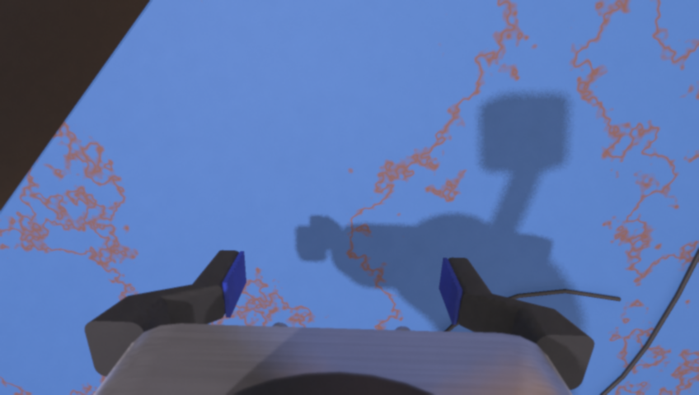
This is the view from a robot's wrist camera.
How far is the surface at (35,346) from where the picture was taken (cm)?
The depth is 29 centimetres.
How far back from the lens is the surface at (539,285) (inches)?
Depth: 10 inches.
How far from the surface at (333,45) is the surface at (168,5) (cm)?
Just about 9 centimetres.
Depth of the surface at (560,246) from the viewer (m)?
Around 0.25 metres.
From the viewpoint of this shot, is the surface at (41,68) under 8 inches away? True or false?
false
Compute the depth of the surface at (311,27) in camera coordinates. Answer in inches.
It's about 8 inches away.
